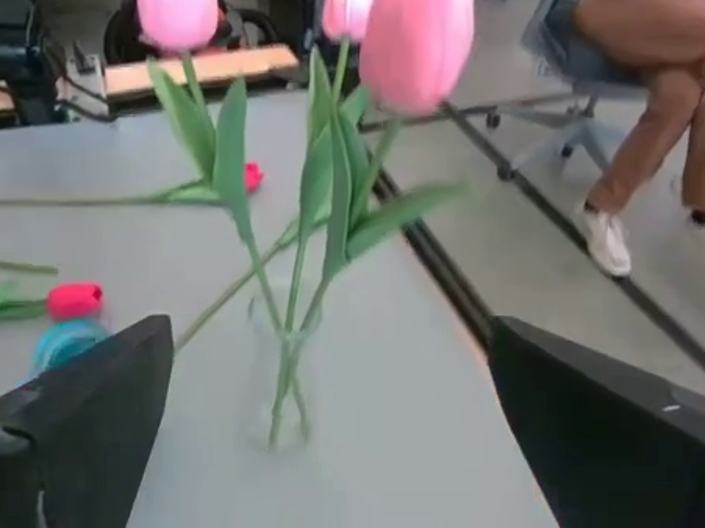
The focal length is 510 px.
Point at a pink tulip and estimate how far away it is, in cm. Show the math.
Pixel: (419, 27)
Edges: (367, 22), (470, 50)
Span in pixels = √((470 − 367)² + (50 − 22)²) = 107 px
Physical span ≈ 3.3 cm
Depth = focal length × physical span / span in pixels = 510 × 3.3 / 107 = 15.7 cm
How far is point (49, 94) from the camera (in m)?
0.622
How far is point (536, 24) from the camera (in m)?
1.751
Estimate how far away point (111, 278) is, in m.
0.495
